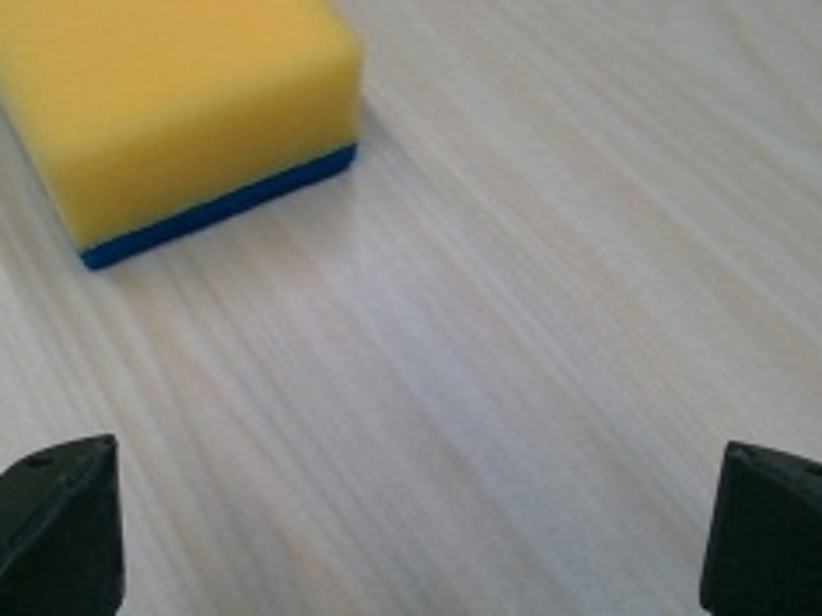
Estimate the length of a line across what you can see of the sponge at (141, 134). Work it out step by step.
Physical size ~ 7.1 cm
Opposite edges: (19, 134), (355, 134)
Size in pixels = 355 - 19 = 336 px
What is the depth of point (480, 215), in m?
0.18
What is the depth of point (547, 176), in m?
0.18
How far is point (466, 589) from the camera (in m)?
0.14
